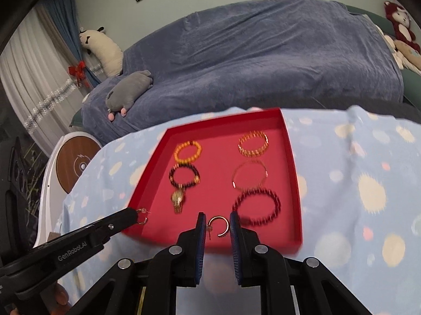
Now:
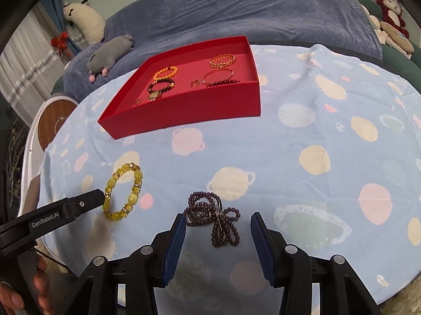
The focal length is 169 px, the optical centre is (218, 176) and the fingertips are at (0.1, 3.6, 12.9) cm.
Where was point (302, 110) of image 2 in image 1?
[339, 244]
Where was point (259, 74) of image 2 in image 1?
[298, 174]
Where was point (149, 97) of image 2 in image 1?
[172, 197]
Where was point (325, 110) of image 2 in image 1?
[362, 238]
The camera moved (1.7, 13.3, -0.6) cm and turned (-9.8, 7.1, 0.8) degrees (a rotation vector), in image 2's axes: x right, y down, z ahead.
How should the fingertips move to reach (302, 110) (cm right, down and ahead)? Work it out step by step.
Match in image 1: (339, 244)
Lens distortion: too large to triangulate
Estimated depth: about 18.2 cm
Right of the camera: about 10.7 cm
Down from the camera: about -8.4 cm
Offset = (right, down, depth) - fingertips = (10.7, -8.4, 18.2) - (0.1, 3.6, 12.9) = (10.6, -12.0, 5.3) cm
Would closing now pinch that exact spot? no
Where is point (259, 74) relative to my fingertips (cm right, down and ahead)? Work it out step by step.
Match in image 1: (298, 174)
Lens distortion: too large to triangulate
Estimated depth: about 24.9 cm
Right of the camera: about 7.3 cm
Down from the camera: about -18.1 cm
Offset = (right, down, depth) - fingertips = (7.3, -18.1, 24.9) - (0.1, 3.6, 12.9) = (7.2, -21.7, 12.0) cm
Would closing now pinch that exact spot? no
